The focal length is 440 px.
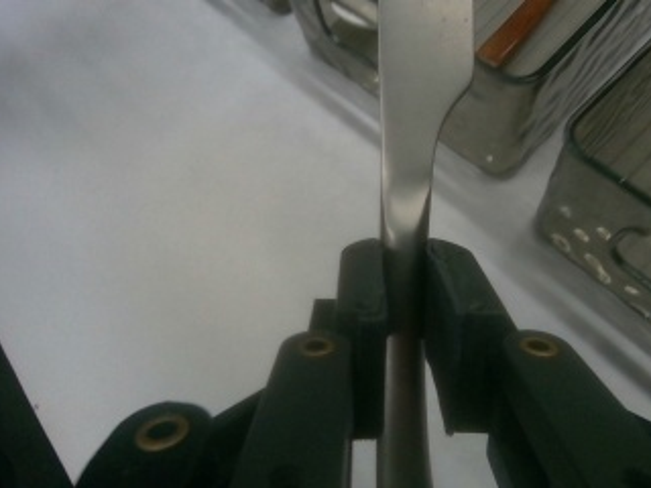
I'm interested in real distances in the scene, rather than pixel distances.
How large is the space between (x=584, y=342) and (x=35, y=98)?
37.1 centimetres

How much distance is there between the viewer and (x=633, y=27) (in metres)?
0.188

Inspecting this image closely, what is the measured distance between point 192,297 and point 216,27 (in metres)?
0.186

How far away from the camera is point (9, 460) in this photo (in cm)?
23.1

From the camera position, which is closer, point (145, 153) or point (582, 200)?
point (582, 200)

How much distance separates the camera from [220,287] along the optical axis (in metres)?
0.236

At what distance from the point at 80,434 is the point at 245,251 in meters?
0.120

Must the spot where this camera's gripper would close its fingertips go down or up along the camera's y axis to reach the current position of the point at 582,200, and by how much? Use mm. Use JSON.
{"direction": "up", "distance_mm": 22}

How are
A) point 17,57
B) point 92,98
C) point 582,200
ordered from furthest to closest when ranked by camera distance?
point 17,57 > point 92,98 > point 582,200

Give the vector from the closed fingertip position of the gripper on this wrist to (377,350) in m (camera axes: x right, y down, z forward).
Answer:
(-0.010, 0.010, -0.042)

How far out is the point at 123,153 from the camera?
0.937 feet

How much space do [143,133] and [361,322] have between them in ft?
0.861

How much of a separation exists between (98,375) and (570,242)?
0.238 meters

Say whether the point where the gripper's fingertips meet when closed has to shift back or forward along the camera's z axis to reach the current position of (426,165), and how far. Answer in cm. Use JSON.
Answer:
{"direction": "back", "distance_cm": 2.9}

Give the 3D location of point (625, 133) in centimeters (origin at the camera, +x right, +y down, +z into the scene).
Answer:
(14.7, -5.4, 20.3)

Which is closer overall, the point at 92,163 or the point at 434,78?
the point at 434,78

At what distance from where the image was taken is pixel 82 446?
22.6cm

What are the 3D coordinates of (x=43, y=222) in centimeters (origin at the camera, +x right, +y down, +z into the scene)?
(-17.0, -1.3, 28.3)

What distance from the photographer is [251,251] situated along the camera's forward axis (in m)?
0.239

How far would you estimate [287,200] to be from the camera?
0.799 ft

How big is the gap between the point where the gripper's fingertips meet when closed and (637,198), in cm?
7.8

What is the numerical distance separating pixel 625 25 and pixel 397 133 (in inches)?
6.41

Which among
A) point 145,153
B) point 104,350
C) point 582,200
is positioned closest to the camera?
point 582,200

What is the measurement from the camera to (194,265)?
0.245 m

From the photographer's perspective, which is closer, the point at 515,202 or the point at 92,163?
the point at 515,202

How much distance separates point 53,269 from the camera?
0.269 m

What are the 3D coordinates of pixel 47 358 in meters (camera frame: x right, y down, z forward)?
(-0.148, 0.062, 0.249)
